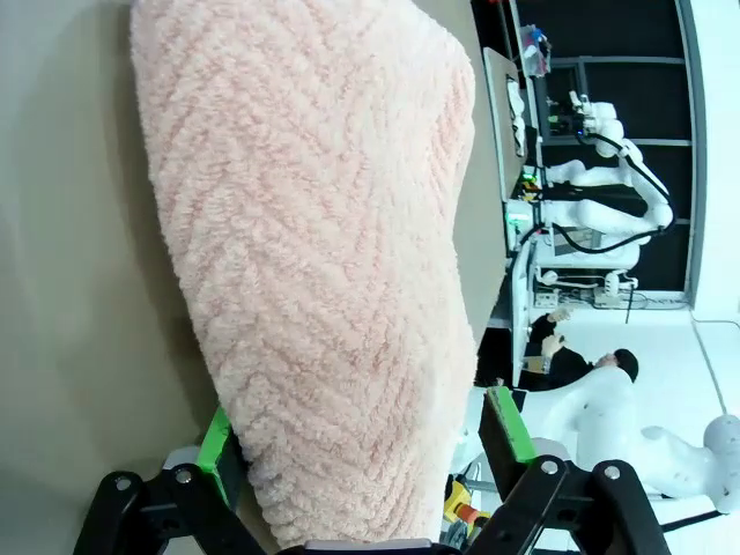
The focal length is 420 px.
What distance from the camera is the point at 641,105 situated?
3.27 meters

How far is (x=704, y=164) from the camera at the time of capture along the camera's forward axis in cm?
302.2

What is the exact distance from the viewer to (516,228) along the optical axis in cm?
162.7

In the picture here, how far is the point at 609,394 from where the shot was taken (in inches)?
24.84

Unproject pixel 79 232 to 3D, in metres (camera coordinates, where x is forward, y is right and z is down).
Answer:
(0.095, -0.079, -0.014)

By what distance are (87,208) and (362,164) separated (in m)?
0.08

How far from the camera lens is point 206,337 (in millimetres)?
104

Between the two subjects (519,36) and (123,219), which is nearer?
(123,219)

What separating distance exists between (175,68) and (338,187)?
2.04 inches

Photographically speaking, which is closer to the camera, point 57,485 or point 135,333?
point 57,485

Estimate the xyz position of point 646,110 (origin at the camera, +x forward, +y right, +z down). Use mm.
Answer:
(3261, 2744, -1720)

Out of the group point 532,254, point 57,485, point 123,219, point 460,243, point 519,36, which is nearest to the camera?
point 57,485

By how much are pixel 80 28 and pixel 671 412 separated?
3.82 m

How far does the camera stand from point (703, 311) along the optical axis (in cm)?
349.6

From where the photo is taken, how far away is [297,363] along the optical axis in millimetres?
105

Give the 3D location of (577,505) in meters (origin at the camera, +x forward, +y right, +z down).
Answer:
(0.087, 0.053, 0.056)

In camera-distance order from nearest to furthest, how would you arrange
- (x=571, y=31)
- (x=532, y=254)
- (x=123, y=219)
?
(x=123, y=219) → (x=532, y=254) → (x=571, y=31)

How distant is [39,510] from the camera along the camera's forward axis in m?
0.08

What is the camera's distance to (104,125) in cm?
9.9

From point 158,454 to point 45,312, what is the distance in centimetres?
6.0

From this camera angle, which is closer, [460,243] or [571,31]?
[460,243]

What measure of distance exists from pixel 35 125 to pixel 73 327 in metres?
0.06

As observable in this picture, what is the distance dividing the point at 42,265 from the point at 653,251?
4.97 meters
